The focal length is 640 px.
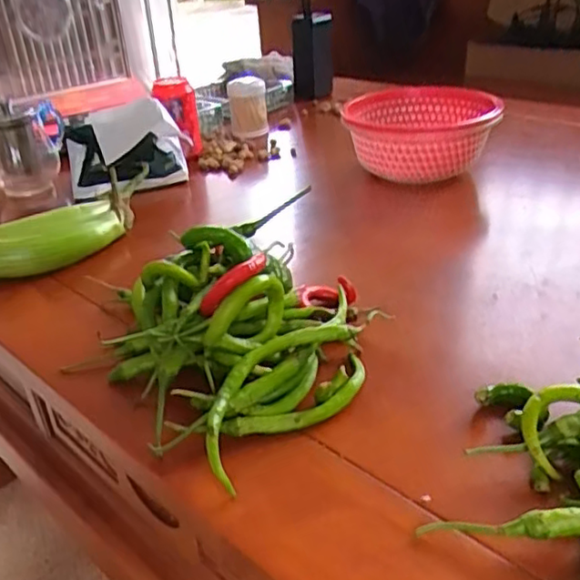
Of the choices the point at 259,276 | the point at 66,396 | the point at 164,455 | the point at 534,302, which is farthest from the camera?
the point at 534,302

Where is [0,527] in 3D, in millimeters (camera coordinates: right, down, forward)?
(-484, 397, 1025)

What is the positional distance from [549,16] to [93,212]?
154.8 cm

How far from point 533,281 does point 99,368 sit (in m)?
0.365

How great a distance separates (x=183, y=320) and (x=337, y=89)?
844mm

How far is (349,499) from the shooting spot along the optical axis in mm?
353

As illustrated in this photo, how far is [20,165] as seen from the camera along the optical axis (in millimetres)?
783

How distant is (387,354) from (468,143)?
0.354 meters

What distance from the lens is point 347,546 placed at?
32.6 centimetres

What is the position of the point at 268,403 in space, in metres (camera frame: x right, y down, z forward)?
(-0.014, 0.075, 0.414)

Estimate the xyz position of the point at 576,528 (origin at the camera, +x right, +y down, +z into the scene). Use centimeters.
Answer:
(13.7, 11.5, 30.9)

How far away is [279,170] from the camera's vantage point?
0.897 m

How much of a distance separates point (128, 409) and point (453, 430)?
0.727 ft

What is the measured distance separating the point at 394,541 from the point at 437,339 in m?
0.194

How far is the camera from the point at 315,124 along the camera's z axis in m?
1.064

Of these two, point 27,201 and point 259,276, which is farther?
point 27,201

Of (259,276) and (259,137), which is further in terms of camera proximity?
(259,137)

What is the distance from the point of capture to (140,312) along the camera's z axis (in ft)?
1.473

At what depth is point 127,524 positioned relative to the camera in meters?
0.573

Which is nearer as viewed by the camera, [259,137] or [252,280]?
[252,280]

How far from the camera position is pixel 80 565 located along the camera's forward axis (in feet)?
3.025

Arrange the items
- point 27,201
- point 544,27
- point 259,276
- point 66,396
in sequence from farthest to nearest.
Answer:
point 544,27 > point 27,201 > point 66,396 > point 259,276

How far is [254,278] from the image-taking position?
0.418m
